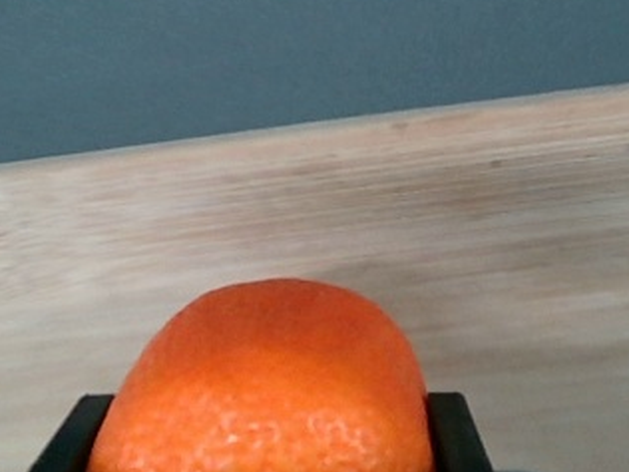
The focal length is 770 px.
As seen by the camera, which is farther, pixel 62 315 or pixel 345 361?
pixel 62 315

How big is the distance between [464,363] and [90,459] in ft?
0.373

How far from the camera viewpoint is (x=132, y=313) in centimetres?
21.6

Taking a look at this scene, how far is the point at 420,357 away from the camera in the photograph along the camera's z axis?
217 millimetres

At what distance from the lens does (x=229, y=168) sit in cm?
20.4

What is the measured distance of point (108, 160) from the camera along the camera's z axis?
205 millimetres

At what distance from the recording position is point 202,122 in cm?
21.4

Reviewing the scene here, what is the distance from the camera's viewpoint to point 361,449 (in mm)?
128

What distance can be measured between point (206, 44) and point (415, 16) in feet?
0.189

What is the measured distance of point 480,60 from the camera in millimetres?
208

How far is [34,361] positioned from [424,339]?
0.358 ft

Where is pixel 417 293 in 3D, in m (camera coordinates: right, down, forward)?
(0.028, 0.015, 0.212)

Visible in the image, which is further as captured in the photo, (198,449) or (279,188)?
(279,188)

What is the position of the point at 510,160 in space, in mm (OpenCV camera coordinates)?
(52, -20, 201)

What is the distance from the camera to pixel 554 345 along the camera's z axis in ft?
0.706

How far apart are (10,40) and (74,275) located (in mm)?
67

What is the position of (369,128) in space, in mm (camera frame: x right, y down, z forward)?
(14, -28, 201)

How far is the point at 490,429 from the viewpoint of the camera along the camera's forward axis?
22.3 cm

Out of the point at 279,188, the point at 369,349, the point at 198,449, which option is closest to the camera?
the point at 198,449

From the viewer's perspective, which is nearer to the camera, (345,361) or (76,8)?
(345,361)

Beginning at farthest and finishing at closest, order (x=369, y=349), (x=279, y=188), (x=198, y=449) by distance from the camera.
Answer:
(x=279, y=188)
(x=369, y=349)
(x=198, y=449)

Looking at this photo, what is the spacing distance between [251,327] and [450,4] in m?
0.110

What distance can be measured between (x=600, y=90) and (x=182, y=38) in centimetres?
11.4
